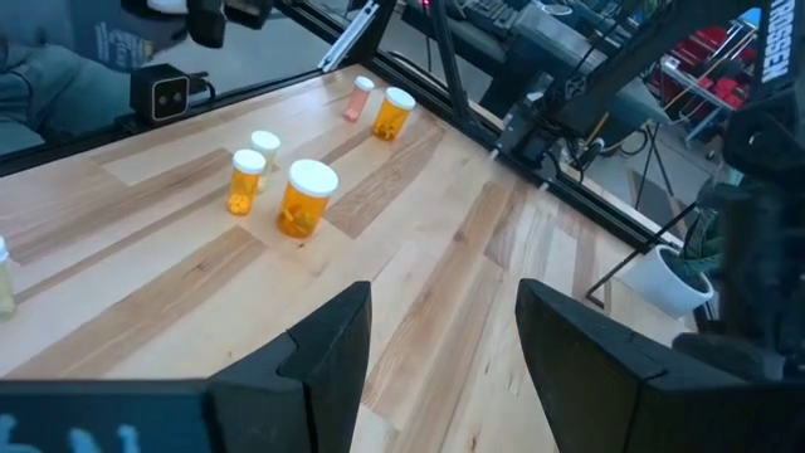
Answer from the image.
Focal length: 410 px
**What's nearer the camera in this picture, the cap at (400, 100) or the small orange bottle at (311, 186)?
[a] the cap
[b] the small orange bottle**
[b]

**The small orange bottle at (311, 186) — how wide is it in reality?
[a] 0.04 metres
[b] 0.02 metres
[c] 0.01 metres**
[a]

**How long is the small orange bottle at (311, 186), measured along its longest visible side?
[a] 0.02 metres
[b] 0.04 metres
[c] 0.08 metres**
[c]

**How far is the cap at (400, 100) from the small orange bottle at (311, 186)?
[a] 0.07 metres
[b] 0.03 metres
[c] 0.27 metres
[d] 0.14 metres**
[c]

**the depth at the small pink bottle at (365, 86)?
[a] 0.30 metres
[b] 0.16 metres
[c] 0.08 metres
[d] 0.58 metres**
[d]

